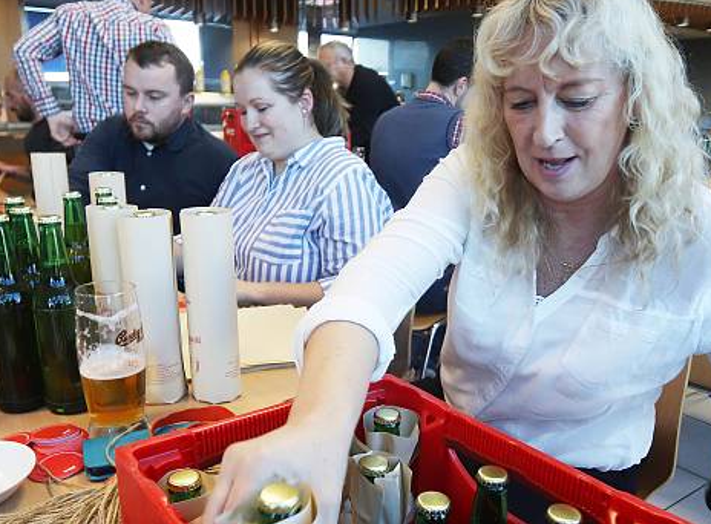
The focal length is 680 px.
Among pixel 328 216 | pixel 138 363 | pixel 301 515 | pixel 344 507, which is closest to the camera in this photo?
pixel 301 515

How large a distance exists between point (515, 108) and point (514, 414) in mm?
507

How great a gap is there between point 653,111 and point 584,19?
19 centimetres

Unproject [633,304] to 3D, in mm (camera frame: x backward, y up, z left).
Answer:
(-1053, -67, -444)

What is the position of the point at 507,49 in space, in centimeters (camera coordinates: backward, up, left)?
(-104, 32, -23)

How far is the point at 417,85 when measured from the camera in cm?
1333

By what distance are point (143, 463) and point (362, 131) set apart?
17.9 feet

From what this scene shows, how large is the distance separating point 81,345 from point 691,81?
3.58 ft

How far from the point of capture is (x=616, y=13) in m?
0.99

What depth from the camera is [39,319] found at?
41.8 inches

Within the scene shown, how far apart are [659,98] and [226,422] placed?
0.81 meters

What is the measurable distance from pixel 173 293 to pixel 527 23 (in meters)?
0.68

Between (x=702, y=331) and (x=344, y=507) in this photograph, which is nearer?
(x=344, y=507)

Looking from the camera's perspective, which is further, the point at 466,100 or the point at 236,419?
the point at 466,100

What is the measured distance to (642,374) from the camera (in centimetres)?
108

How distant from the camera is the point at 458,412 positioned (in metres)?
0.74

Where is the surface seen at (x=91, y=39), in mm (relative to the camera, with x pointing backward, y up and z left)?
(-3500, 1066, 1266)

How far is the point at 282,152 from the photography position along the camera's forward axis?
6.74 feet

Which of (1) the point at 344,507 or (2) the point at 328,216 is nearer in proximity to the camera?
(1) the point at 344,507

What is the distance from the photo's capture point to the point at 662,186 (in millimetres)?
1069

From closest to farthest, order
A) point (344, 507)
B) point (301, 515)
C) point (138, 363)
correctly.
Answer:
1. point (301, 515)
2. point (344, 507)
3. point (138, 363)

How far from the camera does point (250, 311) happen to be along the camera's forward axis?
1.53 m

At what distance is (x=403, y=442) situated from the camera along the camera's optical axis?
0.73 meters
